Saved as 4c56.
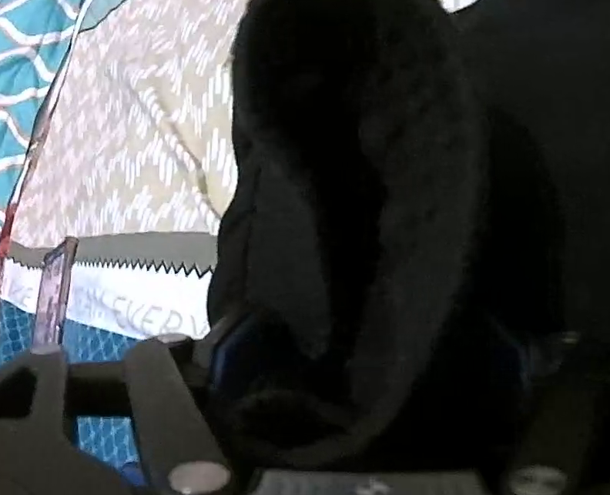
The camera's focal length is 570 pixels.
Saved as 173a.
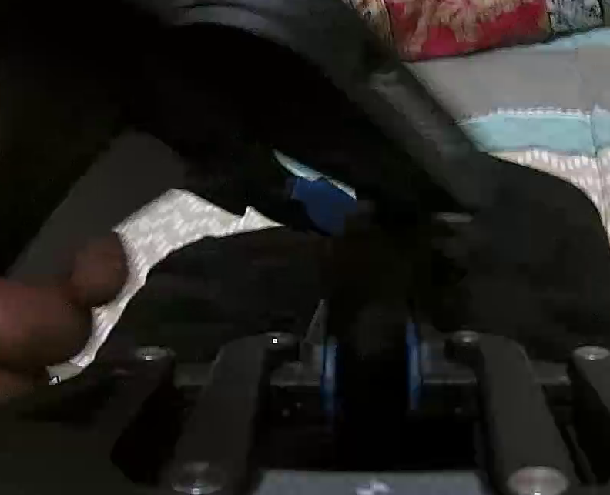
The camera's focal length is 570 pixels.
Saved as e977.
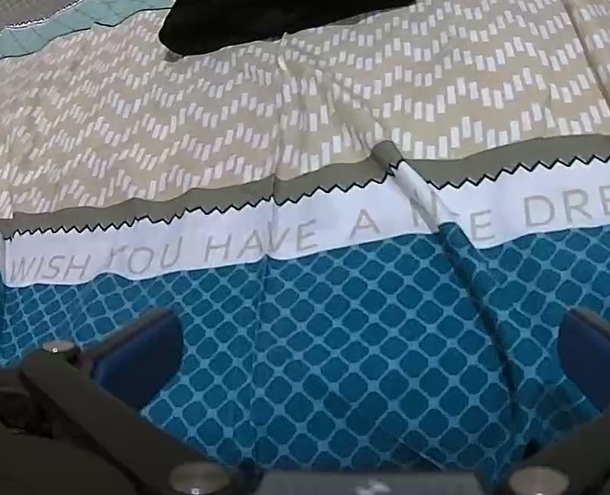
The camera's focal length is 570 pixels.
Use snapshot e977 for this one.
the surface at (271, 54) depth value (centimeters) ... 41.0
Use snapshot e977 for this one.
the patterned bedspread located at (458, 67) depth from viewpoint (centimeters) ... 32.7
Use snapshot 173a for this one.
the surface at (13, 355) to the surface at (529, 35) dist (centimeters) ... 74.3
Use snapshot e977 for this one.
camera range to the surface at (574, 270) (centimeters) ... 22.0
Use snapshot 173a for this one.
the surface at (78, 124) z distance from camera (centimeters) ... 10.7
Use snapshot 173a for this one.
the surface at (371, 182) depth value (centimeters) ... 12.7
